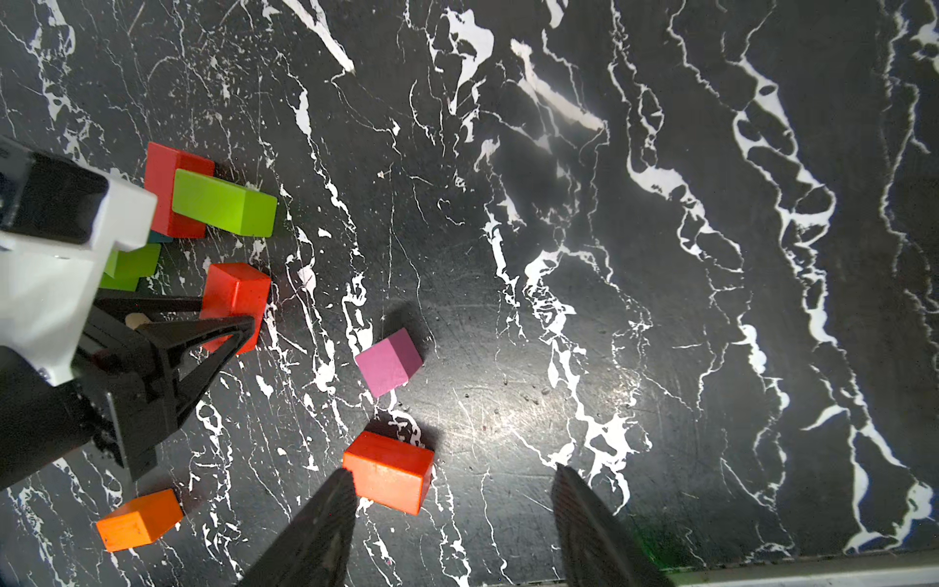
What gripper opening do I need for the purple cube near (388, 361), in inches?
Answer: About 1.5 inches
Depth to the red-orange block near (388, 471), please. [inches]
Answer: About 8.8 inches
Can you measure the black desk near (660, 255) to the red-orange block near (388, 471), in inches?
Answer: About 8.6 inches
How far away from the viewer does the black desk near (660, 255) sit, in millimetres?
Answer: About 198 millimetres
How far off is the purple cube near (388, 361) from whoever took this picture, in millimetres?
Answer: About 213 millimetres
